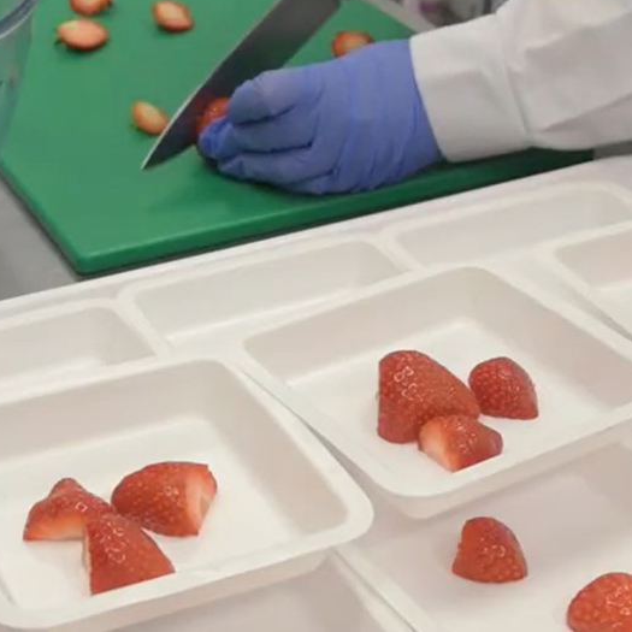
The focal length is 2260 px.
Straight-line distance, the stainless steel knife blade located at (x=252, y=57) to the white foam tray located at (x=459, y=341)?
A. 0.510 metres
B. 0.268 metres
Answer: B.
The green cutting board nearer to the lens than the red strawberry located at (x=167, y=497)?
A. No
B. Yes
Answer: A.
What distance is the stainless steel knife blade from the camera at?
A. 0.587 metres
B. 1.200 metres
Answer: B.
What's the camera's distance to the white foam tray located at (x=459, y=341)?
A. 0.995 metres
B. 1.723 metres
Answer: A.
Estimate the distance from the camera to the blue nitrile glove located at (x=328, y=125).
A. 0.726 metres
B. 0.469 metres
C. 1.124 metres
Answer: C.
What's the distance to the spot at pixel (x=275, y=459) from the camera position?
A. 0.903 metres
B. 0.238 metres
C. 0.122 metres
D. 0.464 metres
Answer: A.
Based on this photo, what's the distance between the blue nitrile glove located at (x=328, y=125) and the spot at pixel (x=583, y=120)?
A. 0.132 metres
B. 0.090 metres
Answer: A.
